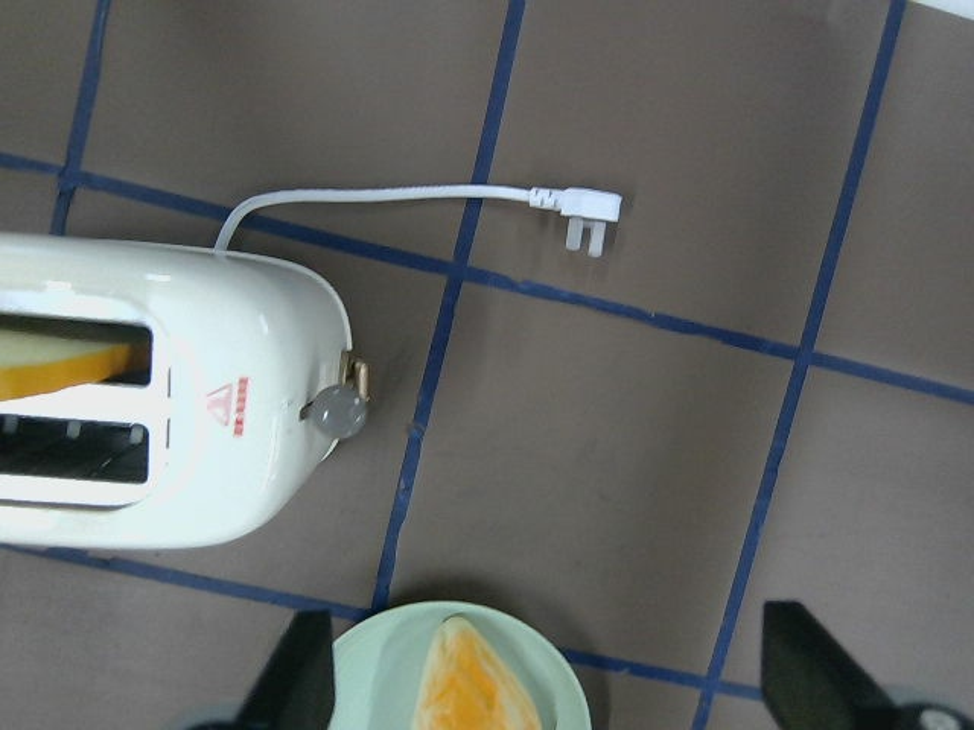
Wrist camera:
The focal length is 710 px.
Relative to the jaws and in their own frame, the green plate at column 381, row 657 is 8.6 centimeters to the left, 16.4 centimeters down and 28.7 centimeters forward.
